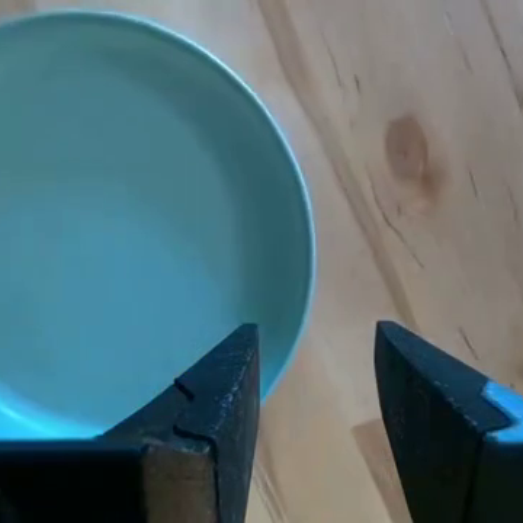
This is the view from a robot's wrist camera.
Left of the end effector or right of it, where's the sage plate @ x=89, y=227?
left
